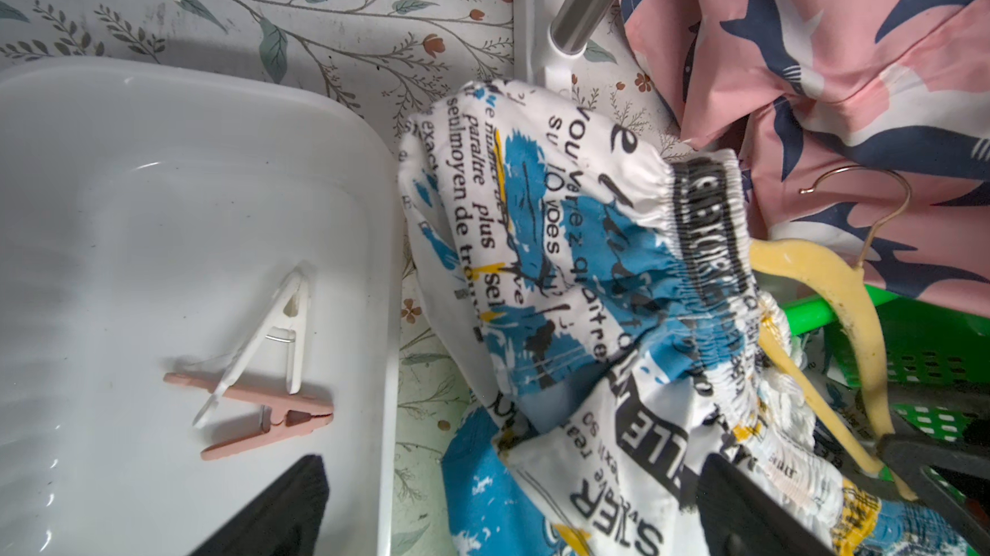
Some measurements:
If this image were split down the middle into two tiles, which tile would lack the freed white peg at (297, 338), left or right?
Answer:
right
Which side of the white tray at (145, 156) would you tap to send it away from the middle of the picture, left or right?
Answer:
right
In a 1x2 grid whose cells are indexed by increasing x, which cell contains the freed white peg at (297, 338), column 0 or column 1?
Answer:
column 0
